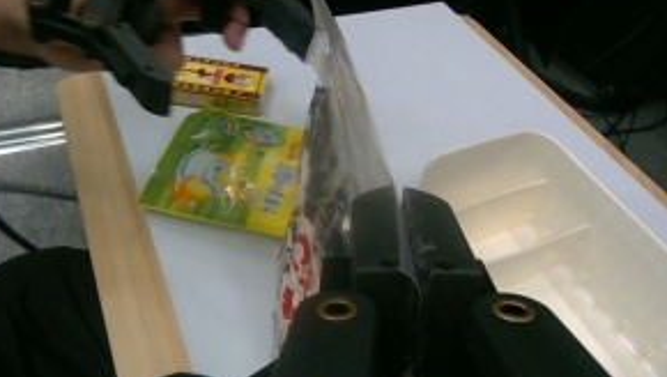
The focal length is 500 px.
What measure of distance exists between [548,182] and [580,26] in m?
1.38

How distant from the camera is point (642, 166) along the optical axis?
1562 mm

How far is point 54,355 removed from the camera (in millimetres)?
385

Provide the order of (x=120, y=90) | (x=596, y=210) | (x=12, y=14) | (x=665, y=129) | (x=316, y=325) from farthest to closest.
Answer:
(x=665, y=129)
(x=120, y=90)
(x=596, y=210)
(x=12, y=14)
(x=316, y=325)

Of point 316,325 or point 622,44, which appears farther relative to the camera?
point 622,44

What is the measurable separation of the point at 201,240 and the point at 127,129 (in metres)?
0.16

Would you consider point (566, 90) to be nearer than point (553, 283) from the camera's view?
No

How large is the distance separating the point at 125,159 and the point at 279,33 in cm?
27.6

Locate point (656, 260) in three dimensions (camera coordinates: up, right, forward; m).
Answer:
(-0.055, 0.245, 0.368)

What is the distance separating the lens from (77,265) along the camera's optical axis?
45.7cm

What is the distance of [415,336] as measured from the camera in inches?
3.20

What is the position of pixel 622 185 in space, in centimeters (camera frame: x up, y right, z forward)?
(0.4, 31.9, 54.2)

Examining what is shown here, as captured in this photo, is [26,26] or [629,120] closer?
[26,26]

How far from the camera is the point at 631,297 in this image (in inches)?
15.45

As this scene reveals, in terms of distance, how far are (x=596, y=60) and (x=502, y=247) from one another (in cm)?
140.0

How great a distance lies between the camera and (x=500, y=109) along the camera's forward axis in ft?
1.99

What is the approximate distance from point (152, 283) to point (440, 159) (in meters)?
0.26

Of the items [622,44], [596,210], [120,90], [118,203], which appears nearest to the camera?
[596,210]

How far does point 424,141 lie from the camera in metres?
0.55

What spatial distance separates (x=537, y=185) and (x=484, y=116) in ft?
0.58

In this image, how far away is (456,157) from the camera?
1.352ft

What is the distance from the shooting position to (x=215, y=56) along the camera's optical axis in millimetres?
609

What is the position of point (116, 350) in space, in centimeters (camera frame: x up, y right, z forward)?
(-12.1, -16.2, 37.1)
